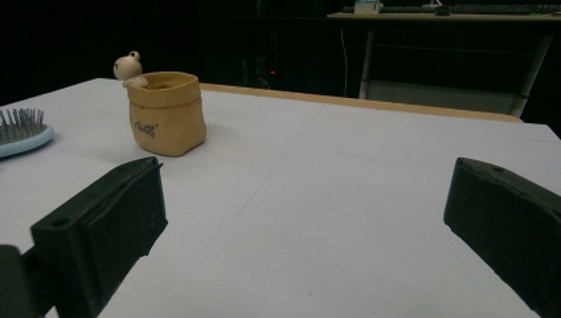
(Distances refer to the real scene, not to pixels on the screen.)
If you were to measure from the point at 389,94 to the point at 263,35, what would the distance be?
961 millimetres

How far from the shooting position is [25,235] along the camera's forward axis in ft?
0.72

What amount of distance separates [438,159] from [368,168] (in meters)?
0.08

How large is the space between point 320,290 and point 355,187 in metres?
0.12

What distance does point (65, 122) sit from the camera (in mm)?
414

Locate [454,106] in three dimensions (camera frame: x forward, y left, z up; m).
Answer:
(1.582, -0.966, 0.289)

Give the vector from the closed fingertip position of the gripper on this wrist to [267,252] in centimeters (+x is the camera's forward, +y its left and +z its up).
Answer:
(9.1, 1.7, -5.9)

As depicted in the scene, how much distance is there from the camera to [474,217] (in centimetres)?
7.9

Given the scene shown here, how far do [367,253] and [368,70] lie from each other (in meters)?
1.62

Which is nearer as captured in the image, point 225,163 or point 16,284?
point 16,284

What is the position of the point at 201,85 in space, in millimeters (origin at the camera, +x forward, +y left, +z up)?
(625, 170, 160)

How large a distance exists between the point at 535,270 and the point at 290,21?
1.16 meters

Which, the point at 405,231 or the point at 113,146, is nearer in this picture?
the point at 405,231

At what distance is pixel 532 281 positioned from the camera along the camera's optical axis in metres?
0.06

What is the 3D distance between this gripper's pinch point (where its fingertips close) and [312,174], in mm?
178

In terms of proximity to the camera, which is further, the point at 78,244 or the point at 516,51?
the point at 516,51

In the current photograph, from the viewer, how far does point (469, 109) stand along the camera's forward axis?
156.3cm

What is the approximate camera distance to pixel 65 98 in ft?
1.68

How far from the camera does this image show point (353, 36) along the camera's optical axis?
1.60 metres

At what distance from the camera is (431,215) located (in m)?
0.23

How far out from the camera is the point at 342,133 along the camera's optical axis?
37.1cm

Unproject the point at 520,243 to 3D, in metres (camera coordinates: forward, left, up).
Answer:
(0.067, -0.056, -0.020)

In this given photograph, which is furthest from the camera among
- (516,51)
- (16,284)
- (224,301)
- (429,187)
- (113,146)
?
(516,51)

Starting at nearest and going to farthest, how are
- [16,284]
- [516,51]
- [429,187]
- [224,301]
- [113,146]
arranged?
1. [16,284]
2. [224,301]
3. [429,187]
4. [113,146]
5. [516,51]

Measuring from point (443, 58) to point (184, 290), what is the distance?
178.1 cm

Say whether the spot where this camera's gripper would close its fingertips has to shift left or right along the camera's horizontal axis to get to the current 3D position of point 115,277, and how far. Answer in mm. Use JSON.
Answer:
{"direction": "left", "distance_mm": 47}

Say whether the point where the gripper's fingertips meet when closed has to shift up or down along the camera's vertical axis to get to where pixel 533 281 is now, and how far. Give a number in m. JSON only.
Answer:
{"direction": "down", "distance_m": 0.021}
